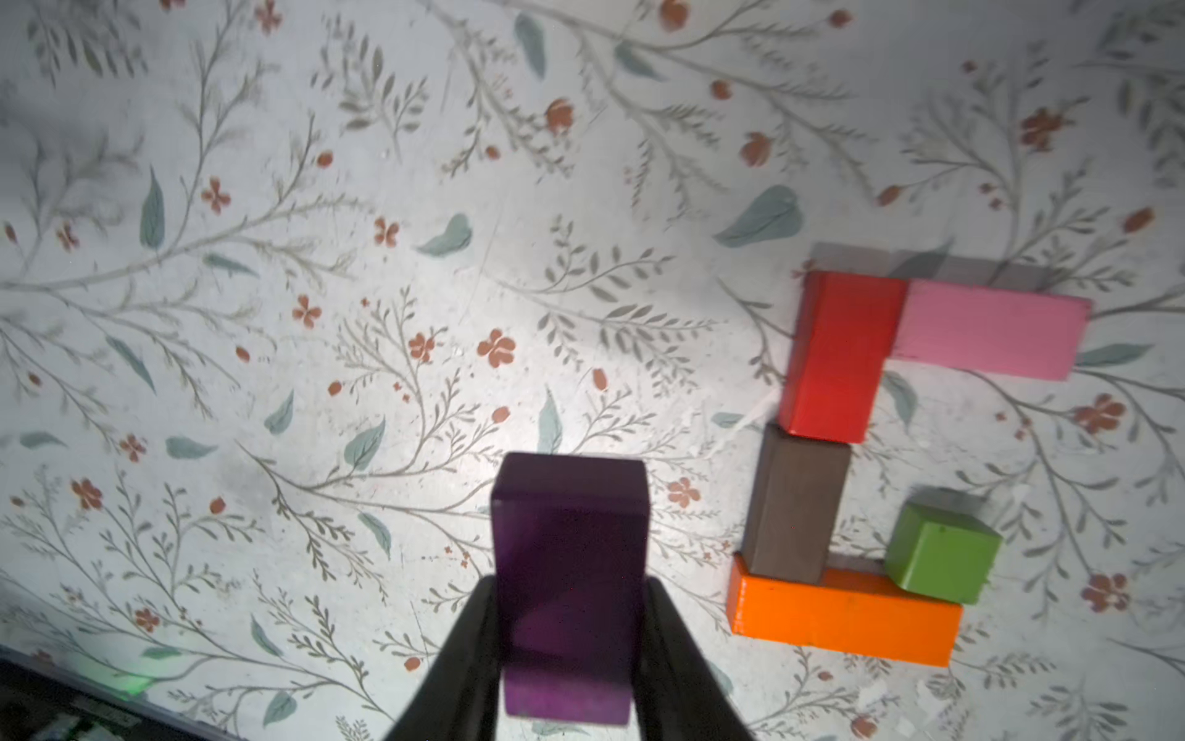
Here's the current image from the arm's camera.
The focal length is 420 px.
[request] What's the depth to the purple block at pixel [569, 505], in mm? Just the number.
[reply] 73
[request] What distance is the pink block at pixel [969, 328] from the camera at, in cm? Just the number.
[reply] 15.0
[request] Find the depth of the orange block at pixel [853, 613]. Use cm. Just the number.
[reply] 17.9
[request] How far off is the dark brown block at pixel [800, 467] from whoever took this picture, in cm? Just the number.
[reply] 16.8
